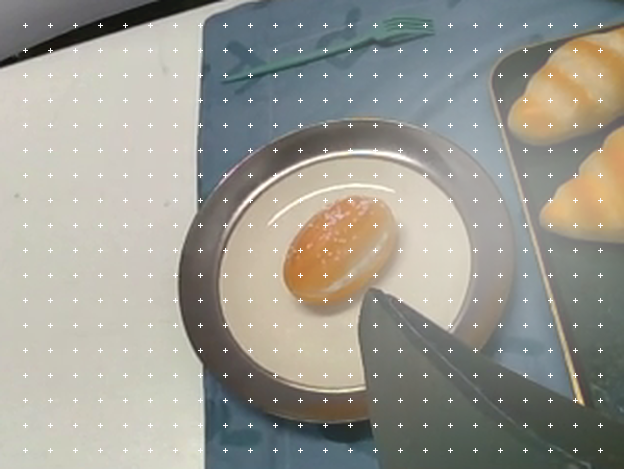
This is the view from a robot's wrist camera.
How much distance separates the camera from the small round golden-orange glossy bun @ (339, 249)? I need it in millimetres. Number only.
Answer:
496
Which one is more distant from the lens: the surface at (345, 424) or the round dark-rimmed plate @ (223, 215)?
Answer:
round dark-rimmed plate @ (223, 215)
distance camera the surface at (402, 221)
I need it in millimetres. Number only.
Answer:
538
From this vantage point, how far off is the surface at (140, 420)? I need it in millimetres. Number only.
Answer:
526
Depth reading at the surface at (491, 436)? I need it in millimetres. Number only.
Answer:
91
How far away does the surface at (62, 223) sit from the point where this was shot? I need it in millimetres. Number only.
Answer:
633
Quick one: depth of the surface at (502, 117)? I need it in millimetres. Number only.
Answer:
558
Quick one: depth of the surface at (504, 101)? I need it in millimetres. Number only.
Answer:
574
